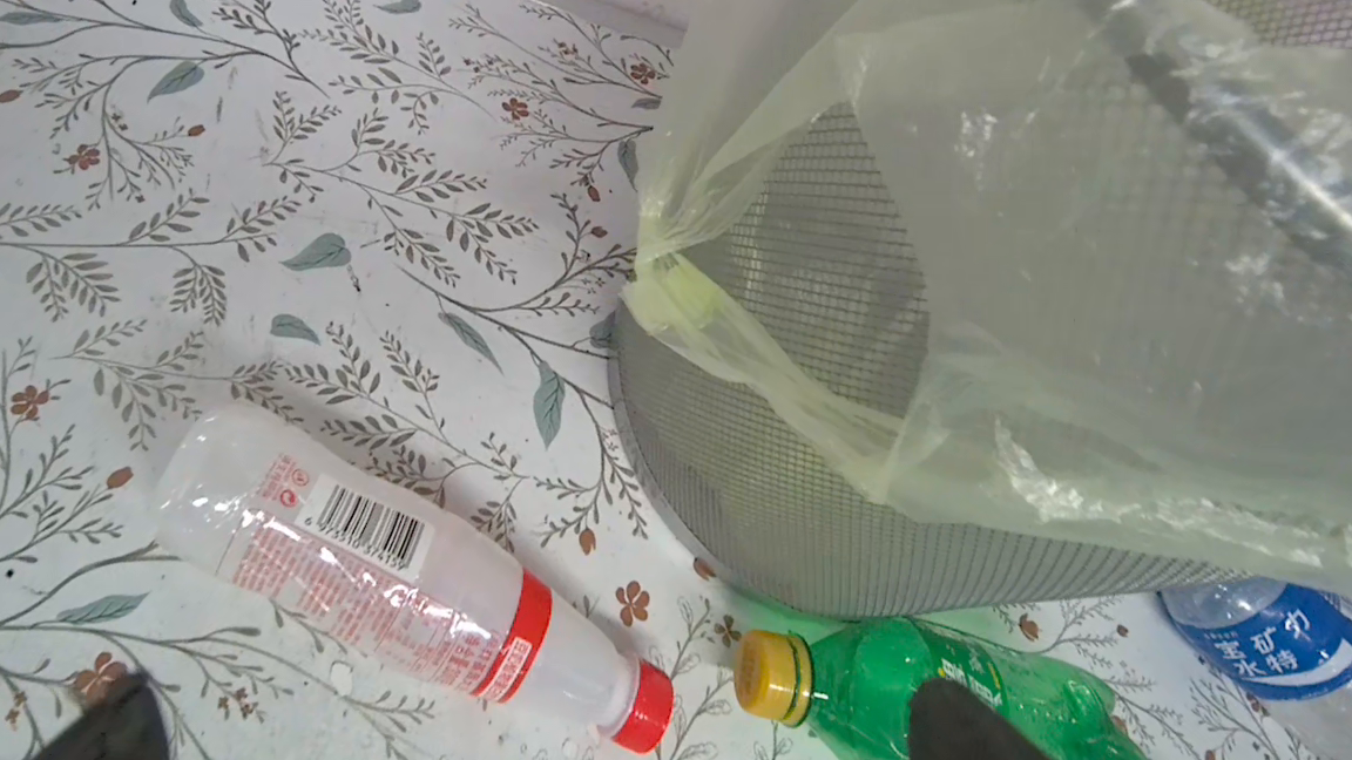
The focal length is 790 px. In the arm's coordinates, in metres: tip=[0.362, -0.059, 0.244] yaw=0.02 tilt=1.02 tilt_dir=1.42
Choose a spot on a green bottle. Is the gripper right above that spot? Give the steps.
Green bottle: pixel (843, 682)
Where the gripper would land: (392, 751)
Error right in the picture ≈ 0.170 m
Error up in the picture ≈ 0.021 m
Picture right, in the arm's axes = (cos(yaw), sin(yaw)) = (cos(0.02), sin(0.02)) = (1.000, 0.020)
Picture up, in the arm's axes = (-sin(yaw), cos(yaw)) = (-0.020, 1.000)
Move = error right * picture right + error up * picture up = 0.170 * (1.000, 0.020) + 0.021 * (-0.020, 1.000) = (0.170, 0.024) m
New position = tip + move = (0.362, -0.059) + (0.170, 0.024) = (0.532, -0.035) m
Length of the move = sqrt(0.170^2 + 0.024^2) = 0.172 m
Lined up (within 0.02 m)? 0.172 >= 0.02, so no
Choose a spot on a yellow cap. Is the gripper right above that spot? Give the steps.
Yellow cap: pixel (772, 686)
Where the gripper would land: (392, 751)
Error right in the picture ≈ 0.138 m
Error up in the picture ≈ 0.018 m
Picture right, in the arm's axes = (cos(yaw), sin(yaw)) = (cos(0.02), sin(0.02)) = (1.000, 0.020)
Picture up, in the arm's axes = (-sin(yaw), cos(yaw)) = (-0.020, 1.000)
Move = error right * picture right + error up * picture up = 0.138 * (1.000, 0.020) + 0.018 * (-0.020, 1.000) = (0.138, 0.021) m
New position = tip + move = (0.362, -0.059) + (0.138, 0.021) = (0.500, -0.038) m
Length of the move = sqrt(0.138^2 + 0.021^2) = 0.140 m
Lined up (within 0.02 m)? 0.140 >= 0.02, so no
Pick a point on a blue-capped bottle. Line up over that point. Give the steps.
Blue-capped bottle: pixel (1273, 643)
Where the gripper would land: (392, 751)
Error right in the picture ≈ 0.403 m
Error up in the picture ≈ 0.039 m
Picture right, in the arm's axes = (cos(yaw), sin(yaw)) = (cos(0.02), sin(0.02)) = (1.000, 0.020)
Picture up, in the arm's axes = (-sin(yaw), cos(yaw)) = (-0.020, 1.000)
Move = error right * picture right + error up * picture up = 0.403 * (1.000, 0.020) + 0.039 * (-0.020, 1.000) = (0.402, 0.047) m
New position = tip + move = (0.362, -0.059) + (0.402, 0.047) = (0.764, -0.012) m
Length of the move = sqrt(0.402^2 + 0.047^2) = 0.405 m
Already lined up (within 0.02 m)? 0.405 >= 0.02, so no
